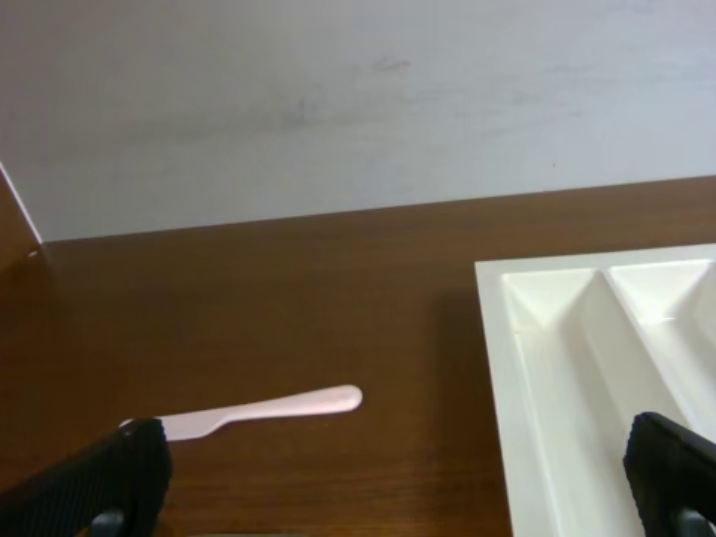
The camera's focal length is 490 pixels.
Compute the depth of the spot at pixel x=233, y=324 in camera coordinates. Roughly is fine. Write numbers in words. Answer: forty-four centimetres
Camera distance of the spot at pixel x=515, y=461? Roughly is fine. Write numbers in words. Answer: twenty-one centimetres
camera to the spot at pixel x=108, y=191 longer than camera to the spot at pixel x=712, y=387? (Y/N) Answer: Y
